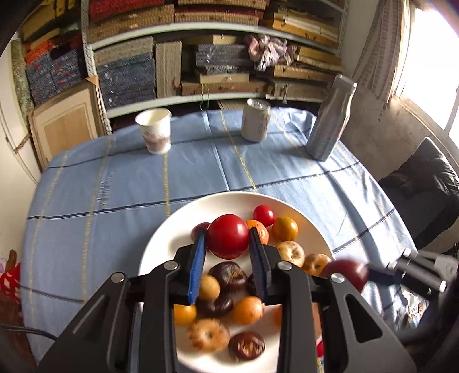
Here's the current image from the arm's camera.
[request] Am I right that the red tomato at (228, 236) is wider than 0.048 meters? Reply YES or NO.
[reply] NO
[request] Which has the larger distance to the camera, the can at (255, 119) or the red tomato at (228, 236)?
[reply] The can
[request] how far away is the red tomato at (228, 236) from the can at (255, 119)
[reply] Approx. 0.318 meters
